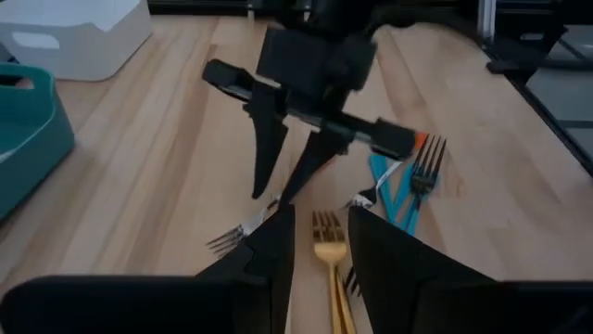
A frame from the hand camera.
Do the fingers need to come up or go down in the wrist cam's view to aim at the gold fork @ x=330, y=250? down
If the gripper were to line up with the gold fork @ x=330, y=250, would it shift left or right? right
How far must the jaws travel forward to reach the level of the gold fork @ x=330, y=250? 0.11 meters
